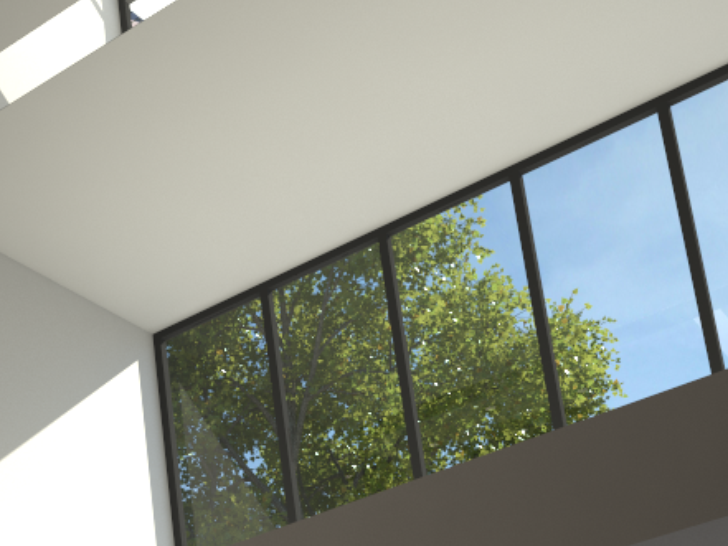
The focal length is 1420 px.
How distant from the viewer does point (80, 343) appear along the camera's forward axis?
29.2 feet

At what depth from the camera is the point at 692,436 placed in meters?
4.94

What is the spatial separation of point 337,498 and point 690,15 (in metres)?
3.10

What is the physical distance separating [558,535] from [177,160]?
3804mm

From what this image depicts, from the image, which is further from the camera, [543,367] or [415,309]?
[415,309]

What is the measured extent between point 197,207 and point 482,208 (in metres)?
1.63

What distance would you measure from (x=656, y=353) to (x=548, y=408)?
63 cm

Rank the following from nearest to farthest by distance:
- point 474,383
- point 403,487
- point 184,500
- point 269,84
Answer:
point 403,487 < point 269,84 < point 474,383 < point 184,500

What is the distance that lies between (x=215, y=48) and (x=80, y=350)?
2323mm

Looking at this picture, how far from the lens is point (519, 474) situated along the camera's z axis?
5.23 meters

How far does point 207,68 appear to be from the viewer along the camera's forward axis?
24.7 feet

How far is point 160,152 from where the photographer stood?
8029mm

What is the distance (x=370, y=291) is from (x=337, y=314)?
0.25 metres

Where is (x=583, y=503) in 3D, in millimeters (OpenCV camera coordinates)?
(777, 793, 5051)

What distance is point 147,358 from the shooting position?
9.50 metres

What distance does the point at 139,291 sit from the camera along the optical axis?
9.18 metres

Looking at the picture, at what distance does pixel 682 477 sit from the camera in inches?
193

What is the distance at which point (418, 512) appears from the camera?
17.7 ft

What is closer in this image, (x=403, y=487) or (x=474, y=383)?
(x=403, y=487)

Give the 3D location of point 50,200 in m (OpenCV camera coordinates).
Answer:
(-1.74, -0.39, 8.23)

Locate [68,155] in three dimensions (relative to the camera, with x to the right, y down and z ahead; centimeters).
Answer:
(-156, -60, 793)

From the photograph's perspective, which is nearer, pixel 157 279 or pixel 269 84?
pixel 269 84

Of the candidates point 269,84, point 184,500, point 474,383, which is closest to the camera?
point 269,84
